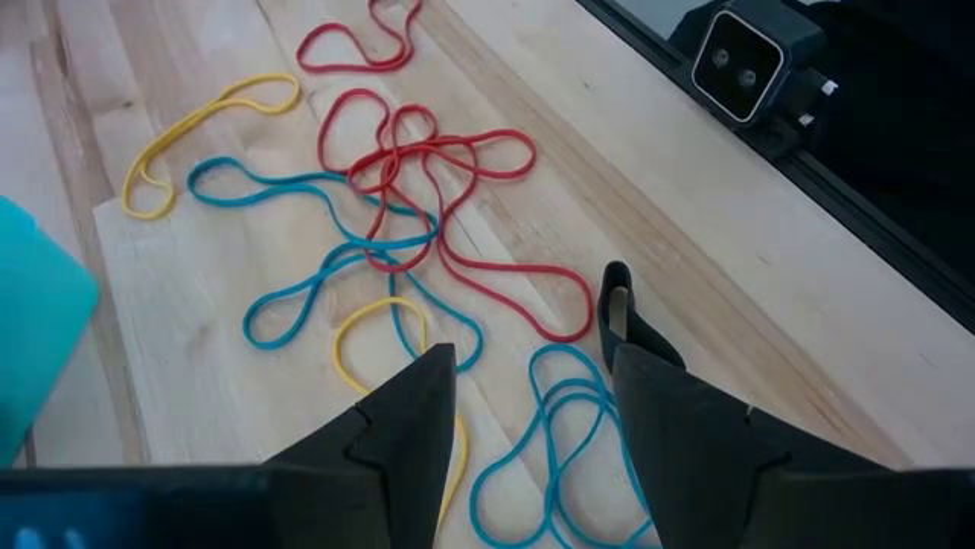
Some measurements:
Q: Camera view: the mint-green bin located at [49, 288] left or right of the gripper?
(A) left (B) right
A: (A)
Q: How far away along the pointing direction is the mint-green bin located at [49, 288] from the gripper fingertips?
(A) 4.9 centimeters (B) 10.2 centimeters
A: (B)
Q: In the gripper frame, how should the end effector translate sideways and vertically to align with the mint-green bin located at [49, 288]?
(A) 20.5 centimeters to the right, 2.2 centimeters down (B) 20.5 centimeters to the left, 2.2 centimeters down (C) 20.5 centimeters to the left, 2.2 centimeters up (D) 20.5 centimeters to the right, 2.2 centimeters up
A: (B)
